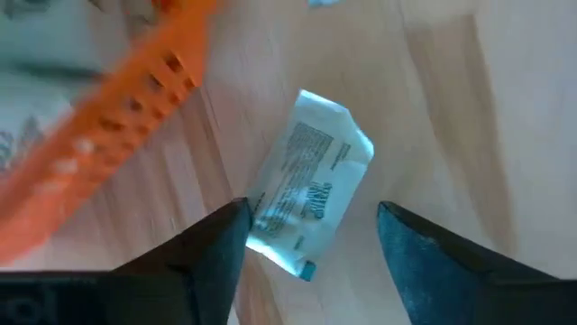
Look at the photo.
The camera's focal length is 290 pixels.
the sachet at <306, 181> est. width:
3 cm
approx. length of the sachet at <306, 181>:
6 cm
